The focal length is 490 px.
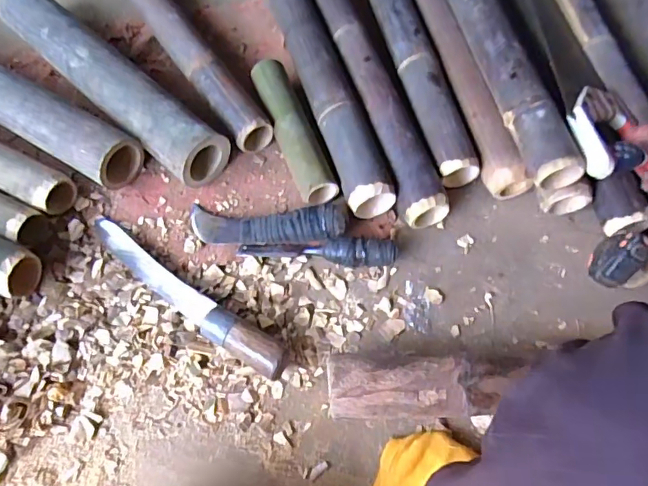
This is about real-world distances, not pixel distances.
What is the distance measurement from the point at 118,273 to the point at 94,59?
0.990ft

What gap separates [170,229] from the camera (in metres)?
0.641

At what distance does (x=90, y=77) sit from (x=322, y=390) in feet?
1.708

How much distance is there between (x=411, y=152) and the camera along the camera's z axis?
629 mm

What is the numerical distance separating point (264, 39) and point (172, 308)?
44.1 centimetres

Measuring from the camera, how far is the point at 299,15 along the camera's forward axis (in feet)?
2.358

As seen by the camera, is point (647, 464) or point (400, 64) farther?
point (400, 64)

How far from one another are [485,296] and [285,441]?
292mm

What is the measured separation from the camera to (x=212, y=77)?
67.3cm

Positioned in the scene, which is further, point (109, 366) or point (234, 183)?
point (234, 183)

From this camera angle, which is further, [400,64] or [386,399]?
[400,64]

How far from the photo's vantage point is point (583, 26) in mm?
687

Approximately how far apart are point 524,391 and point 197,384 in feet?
1.498

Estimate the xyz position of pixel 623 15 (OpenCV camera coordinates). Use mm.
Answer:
(440, -335, 744)

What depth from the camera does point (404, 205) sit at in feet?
2.018

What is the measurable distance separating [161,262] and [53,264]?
135mm

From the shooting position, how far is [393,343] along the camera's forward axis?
22.91 inches

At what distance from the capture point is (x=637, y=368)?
0.476 feet

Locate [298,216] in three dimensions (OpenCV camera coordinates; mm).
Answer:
(-33, -32, 613)

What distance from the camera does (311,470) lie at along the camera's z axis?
52.3 cm

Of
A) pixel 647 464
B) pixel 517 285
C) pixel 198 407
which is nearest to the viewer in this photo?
pixel 647 464

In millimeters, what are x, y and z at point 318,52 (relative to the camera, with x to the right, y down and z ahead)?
(-8, -264, 686)

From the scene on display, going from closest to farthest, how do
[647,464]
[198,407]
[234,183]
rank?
[647,464], [198,407], [234,183]
